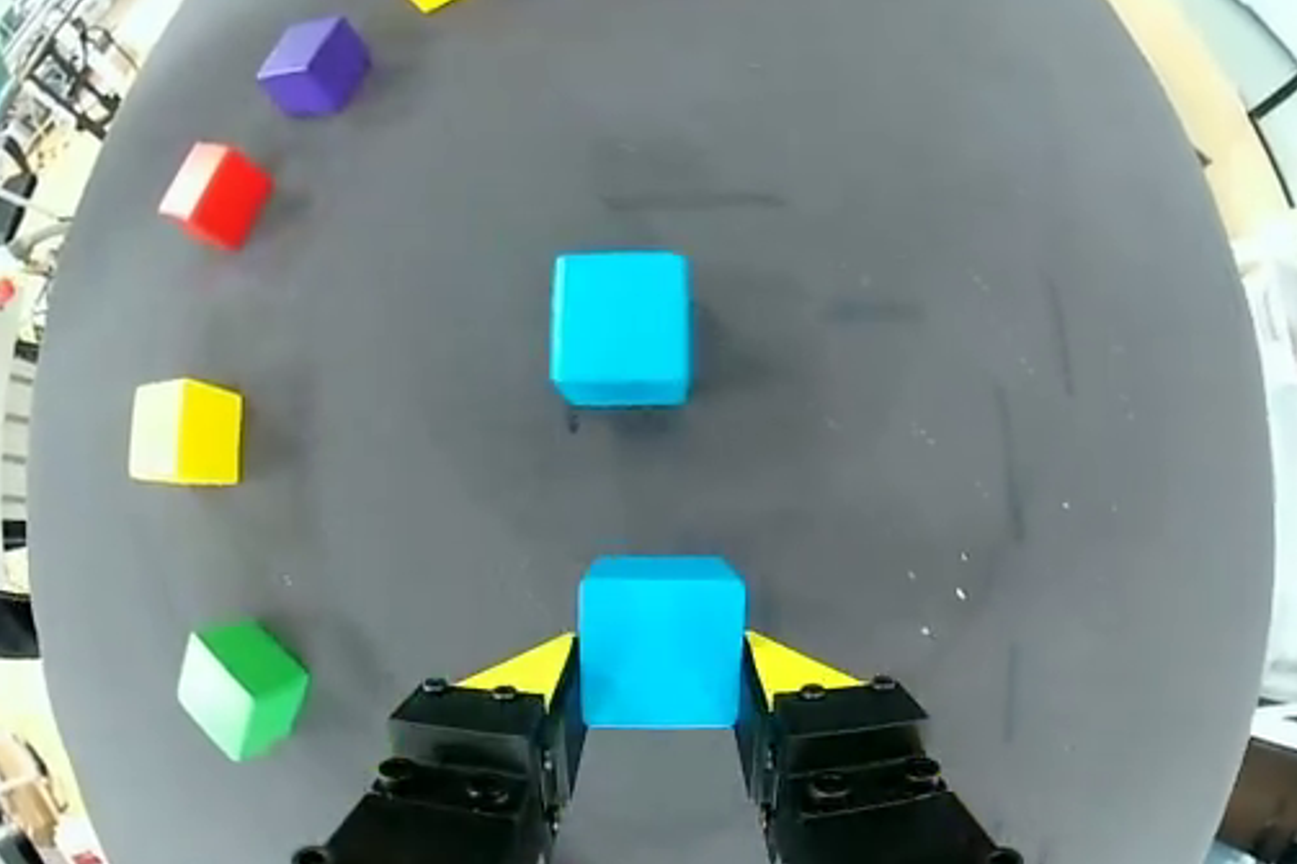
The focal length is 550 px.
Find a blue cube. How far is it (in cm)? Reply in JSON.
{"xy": [658, 617], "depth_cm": 9.2}
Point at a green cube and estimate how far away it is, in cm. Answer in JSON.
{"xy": [241, 687], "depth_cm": 10.2}
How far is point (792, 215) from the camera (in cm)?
15.3
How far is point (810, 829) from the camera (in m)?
0.052
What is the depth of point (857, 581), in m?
0.141
